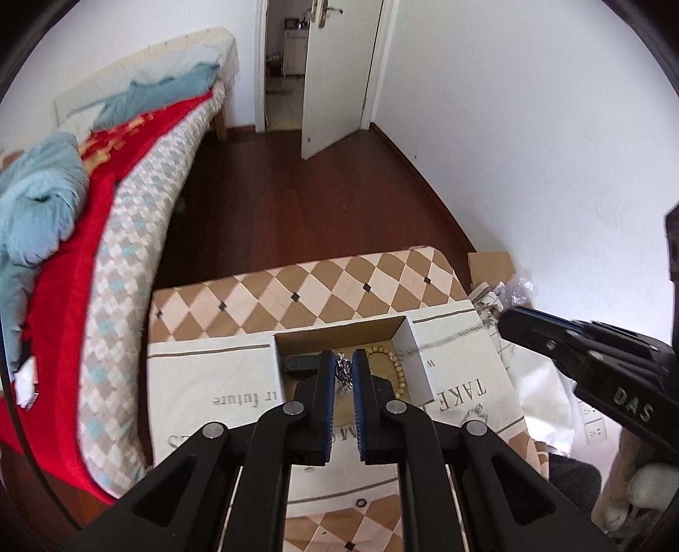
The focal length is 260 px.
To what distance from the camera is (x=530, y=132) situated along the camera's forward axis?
2.072ft

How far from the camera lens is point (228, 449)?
0.210 ft

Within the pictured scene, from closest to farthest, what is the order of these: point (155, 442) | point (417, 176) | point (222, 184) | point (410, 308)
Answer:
point (155, 442) → point (410, 308) → point (222, 184) → point (417, 176)

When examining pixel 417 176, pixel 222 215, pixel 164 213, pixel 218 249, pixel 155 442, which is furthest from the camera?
pixel 417 176

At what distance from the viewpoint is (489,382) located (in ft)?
1.21

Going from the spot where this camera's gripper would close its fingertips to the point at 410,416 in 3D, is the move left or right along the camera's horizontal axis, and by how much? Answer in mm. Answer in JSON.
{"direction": "right", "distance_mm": 23}

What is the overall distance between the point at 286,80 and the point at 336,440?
454.5 centimetres

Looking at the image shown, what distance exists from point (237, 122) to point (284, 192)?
1.00 m

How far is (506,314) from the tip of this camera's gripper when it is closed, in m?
0.10

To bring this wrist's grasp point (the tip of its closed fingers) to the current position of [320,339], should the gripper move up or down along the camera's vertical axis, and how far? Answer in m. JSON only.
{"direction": "down", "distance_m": 0.034}

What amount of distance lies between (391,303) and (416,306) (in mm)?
46

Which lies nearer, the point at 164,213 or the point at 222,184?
the point at 164,213

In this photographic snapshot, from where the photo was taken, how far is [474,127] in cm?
90.2

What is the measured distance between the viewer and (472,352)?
1.302 feet

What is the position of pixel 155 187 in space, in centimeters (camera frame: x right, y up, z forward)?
(-51.9, 28.1, 55.0)

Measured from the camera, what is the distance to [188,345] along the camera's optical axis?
34.6 centimetres

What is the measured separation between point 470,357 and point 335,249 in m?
0.80

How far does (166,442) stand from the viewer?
25.6 cm

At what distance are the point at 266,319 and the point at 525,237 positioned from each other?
941mm

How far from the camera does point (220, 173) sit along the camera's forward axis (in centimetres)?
136.3

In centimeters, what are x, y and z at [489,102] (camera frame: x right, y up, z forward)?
(62.6, 78.4, 75.6)

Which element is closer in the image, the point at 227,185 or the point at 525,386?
the point at 525,386

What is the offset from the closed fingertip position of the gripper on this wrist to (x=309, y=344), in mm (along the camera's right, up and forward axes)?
(-43, -40, 213)

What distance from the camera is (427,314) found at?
1.412 ft

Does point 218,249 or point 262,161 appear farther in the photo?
point 262,161

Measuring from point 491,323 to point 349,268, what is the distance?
0.55 m

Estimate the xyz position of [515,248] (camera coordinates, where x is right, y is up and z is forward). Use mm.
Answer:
(687, 158, 857)
